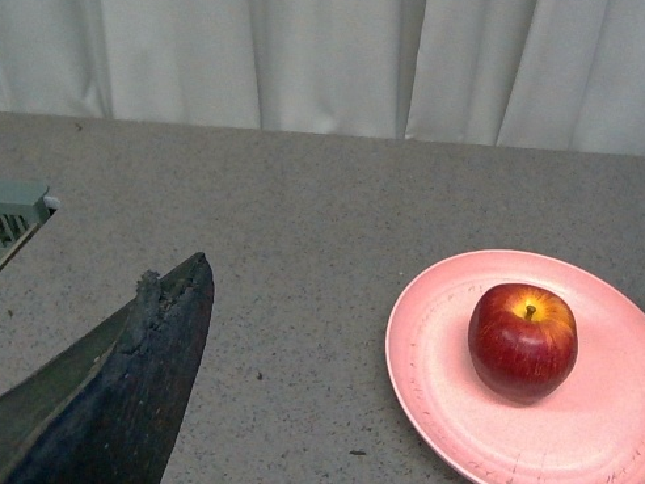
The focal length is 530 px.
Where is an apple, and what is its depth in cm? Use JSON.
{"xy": [523, 327], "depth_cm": 36.1}
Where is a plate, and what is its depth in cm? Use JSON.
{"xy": [610, 425], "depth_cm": 37.6}
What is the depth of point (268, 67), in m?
0.69
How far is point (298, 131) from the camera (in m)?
0.74
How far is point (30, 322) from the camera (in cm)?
43.7
